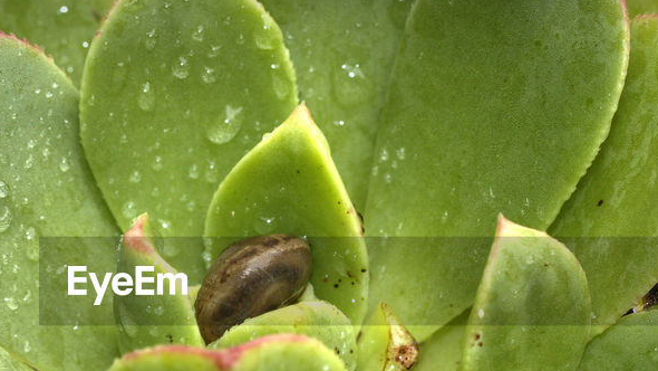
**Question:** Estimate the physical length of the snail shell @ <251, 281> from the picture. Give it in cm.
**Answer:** Approx. 1.4 centimetres

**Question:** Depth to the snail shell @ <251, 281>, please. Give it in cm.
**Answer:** Approx. 14.2 centimetres

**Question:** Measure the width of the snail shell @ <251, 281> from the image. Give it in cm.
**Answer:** Approx. 0.8 centimetres

